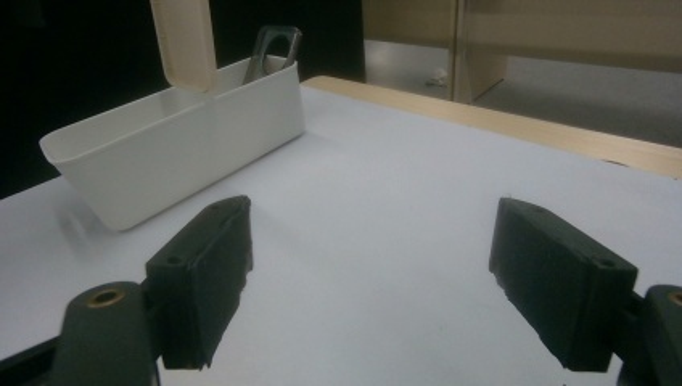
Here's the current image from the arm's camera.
**Question:** Is the point at [417, 180] nearer the camera than the point at [266, 69] is? Return a boolean.
**Answer:** True

**Question:** is the camera less than 100 mm away from the point at [639, 225]
Return a boolean.
**Answer:** False

**Question:** Which is further into the scene, the point at [272, 16] or the point at [401, 82]?
**Answer:** point at [401, 82]

**Question:** Where along the depth axis is the point at [111, 259], counting from the camera? Give it in millimeters.
**Answer:** 331

**Question:** Range to the point at [277, 171]? Give it in millimeters.
**Answer:** 417

